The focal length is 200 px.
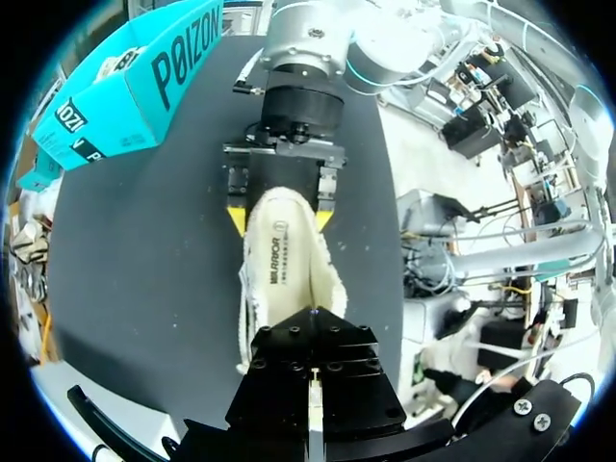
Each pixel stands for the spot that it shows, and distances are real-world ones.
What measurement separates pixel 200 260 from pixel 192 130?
0.198 metres

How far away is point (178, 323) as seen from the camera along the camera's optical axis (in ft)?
0.634

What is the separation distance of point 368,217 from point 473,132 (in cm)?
195.3

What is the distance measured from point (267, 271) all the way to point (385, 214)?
21.1 centimetres

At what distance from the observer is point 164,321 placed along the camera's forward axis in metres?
0.186

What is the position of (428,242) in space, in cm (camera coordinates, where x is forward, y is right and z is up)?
(88.3, 56.1, -2.7)

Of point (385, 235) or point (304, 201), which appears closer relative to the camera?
point (304, 201)

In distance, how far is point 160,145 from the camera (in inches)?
8.60

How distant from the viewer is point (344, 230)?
0.929 feet

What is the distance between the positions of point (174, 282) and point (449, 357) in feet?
6.555

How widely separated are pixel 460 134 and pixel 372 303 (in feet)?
6.825

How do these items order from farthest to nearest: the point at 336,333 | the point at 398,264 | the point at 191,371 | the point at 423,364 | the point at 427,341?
the point at 423,364 → the point at 427,341 → the point at 398,264 → the point at 191,371 → the point at 336,333

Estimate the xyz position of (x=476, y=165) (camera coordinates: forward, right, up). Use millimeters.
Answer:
(2027, 2270, 996)

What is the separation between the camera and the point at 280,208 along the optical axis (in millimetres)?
224

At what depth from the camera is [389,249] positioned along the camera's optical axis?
0.304 metres

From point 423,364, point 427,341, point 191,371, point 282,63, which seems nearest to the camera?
point 282,63

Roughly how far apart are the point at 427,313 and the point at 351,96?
937 mm

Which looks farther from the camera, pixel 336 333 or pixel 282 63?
pixel 282 63

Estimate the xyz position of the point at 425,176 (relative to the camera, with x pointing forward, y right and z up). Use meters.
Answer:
(1.505, 0.959, 0.514)

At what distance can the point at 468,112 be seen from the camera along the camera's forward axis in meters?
1.231

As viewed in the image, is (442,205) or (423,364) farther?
(423,364)

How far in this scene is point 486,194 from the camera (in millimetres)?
1971

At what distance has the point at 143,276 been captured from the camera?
188mm
